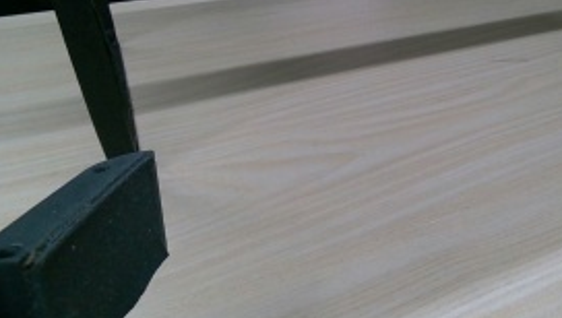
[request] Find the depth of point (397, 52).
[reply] around 33.6 cm
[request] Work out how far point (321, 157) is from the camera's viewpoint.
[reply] around 22.9 cm
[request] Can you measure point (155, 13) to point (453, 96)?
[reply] around 30.9 cm
